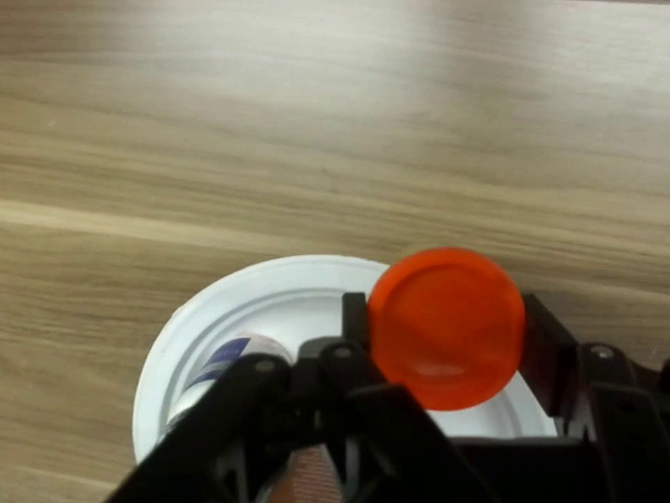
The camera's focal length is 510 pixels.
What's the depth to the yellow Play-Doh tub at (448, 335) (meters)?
0.158

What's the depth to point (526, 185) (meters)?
0.237

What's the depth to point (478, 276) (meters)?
0.154

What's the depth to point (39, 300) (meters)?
0.296

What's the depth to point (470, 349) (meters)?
0.158

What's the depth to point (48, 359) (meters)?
0.302

